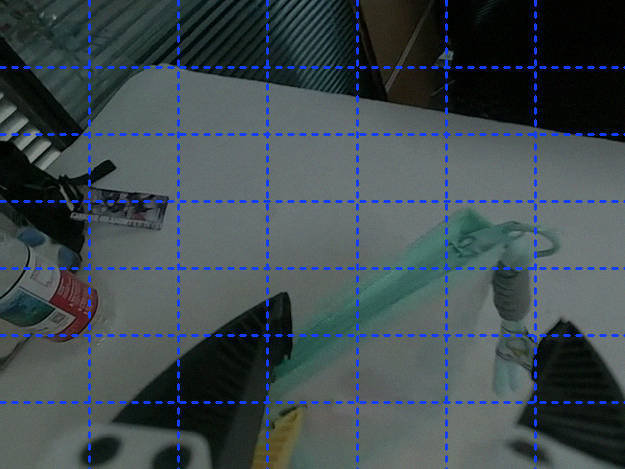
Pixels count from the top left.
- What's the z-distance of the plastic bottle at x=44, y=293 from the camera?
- 38.4 cm
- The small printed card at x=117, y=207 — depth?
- 54.4 cm
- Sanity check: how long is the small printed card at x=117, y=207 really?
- 10.8 cm
